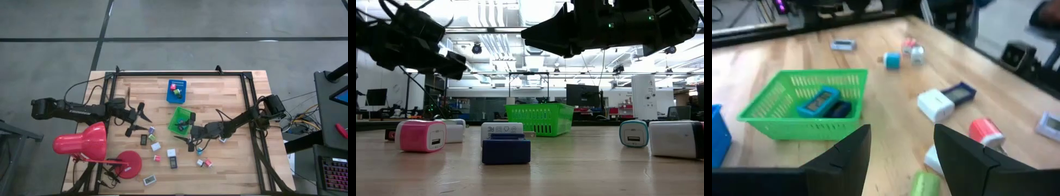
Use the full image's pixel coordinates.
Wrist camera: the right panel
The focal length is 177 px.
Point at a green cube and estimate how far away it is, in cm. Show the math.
Position in the image: (925, 184)
Edges: (912, 183), (939, 183)
Size in the image = 939 - 912 = 27 px
Physical size ~ 2.7 cm
Depth = focal length * physical size / size in the image = 177 * 2.7 / 27 = 17.7 cm
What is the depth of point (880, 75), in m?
0.371
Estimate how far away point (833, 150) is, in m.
0.070
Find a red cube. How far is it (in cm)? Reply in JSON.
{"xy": [985, 130], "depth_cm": 21.8}
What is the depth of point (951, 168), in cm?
8.3
